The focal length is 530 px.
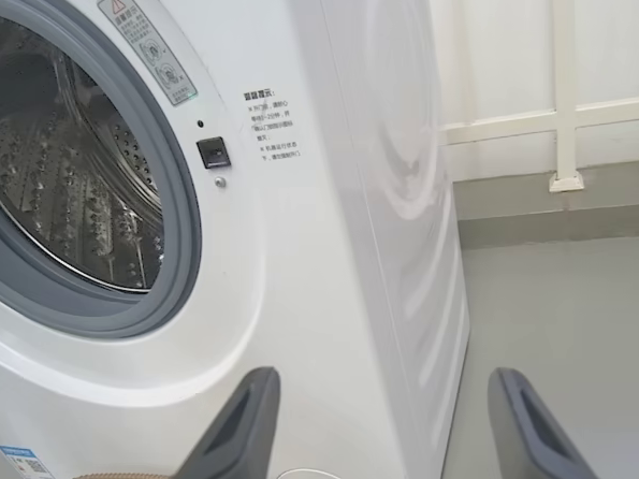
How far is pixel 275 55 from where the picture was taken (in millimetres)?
324

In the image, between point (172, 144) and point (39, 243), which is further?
point (39, 243)

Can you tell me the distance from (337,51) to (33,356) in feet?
1.50

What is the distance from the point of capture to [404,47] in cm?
49.2

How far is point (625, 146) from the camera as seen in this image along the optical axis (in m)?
1.06

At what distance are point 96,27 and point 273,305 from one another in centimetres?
22.6

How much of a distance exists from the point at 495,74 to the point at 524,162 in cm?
19.0

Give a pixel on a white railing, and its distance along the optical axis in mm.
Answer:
(562, 53), 928 mm

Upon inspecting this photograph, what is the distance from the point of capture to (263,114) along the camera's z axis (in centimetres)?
34.3

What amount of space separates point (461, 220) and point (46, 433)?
2.481 feet

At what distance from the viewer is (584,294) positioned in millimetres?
823

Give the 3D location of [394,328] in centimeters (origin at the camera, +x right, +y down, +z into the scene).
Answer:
(6.5, 7.7, 44.7)

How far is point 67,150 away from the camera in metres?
0.69

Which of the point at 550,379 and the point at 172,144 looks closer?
the point at 172,144

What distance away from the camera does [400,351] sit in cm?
45.6

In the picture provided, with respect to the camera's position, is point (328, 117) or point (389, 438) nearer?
point (328, 117)

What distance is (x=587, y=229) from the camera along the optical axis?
0.94 metres

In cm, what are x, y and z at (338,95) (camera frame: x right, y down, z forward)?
(1.4, -9.4, 35.8)
